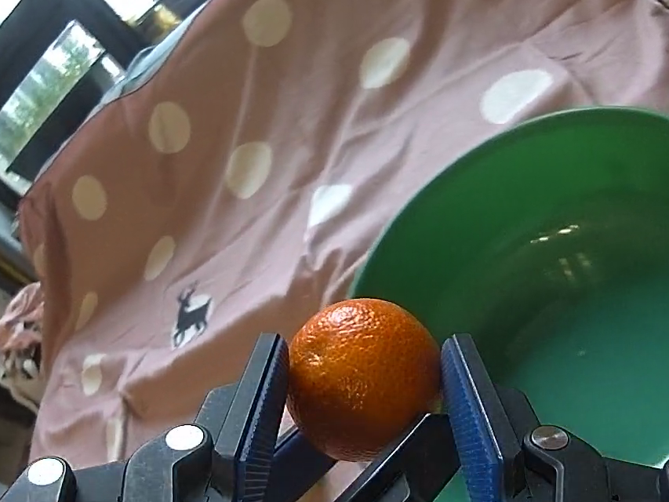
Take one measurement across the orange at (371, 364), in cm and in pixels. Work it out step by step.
True size ≈ 4.2 cm
Endpoints: (296, 424), (423, 325)
Size in pixels = √((423 − 296)² + (424 − 325)²) = 161 px
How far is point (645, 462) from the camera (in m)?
0.171
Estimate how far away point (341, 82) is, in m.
0.543
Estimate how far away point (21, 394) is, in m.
0.720
